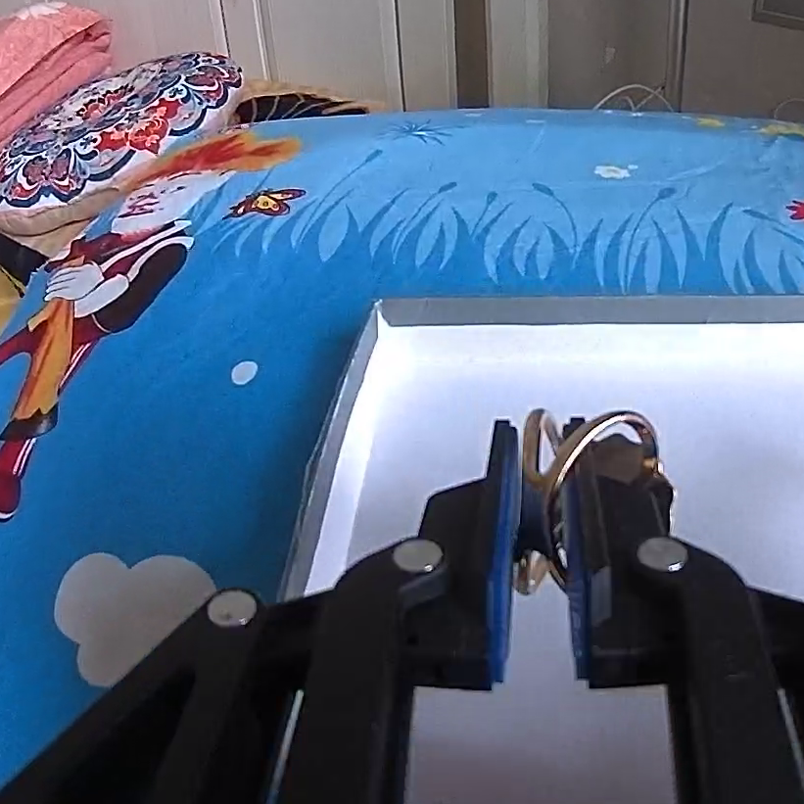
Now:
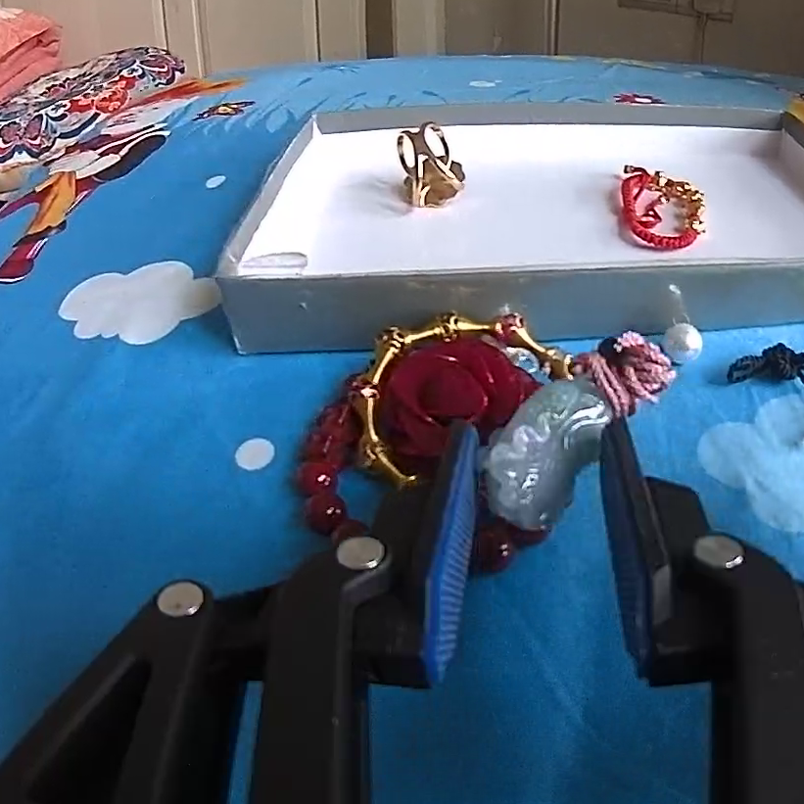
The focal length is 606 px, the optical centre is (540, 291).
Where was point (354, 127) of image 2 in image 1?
[437, 319]
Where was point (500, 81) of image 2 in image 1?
[636, 168]
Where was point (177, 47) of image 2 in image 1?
[236, 48]
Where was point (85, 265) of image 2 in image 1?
[80, 523]
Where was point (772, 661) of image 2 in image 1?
on the gripper
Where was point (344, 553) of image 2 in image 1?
on the gripper
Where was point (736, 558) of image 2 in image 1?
on the gripper
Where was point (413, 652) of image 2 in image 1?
on the gripper
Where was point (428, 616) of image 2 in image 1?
on the gripper
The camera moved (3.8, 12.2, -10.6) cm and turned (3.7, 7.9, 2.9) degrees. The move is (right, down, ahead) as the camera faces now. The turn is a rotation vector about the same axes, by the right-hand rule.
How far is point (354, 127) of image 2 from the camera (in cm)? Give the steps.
In image 1: (437, 319)
Lens distortion: too large to triangulate
Estimated depth ≈ 32.6 cm
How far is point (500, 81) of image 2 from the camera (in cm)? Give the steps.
In image 1: (636, 168)
Lens distortion: too large to triangulate
Estimated depth ≈ 49.0 cm
